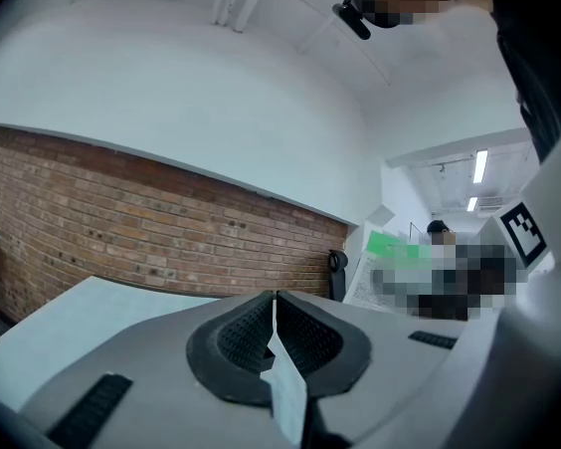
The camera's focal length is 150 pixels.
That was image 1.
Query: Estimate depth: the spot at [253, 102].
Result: 0.773 m
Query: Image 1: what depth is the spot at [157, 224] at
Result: 0.640 m
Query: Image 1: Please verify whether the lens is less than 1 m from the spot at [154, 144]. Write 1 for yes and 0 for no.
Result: 1
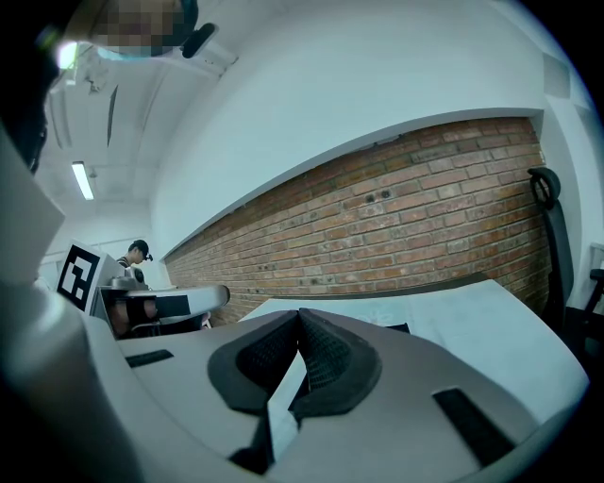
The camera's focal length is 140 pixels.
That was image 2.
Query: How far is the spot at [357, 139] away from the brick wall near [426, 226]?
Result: 0.449 m
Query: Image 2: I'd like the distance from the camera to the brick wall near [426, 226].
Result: 0.479 m
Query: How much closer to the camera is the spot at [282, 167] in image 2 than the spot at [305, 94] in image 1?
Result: 0.413 m
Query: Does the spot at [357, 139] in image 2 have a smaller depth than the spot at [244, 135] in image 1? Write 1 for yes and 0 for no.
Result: 1
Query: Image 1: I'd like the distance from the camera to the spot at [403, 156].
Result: 1.201 m
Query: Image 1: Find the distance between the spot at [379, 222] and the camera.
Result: 1.411 m
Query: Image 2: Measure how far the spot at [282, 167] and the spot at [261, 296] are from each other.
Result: 0.881 m
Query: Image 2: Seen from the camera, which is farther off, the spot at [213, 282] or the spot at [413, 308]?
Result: the spot at [213, 282]
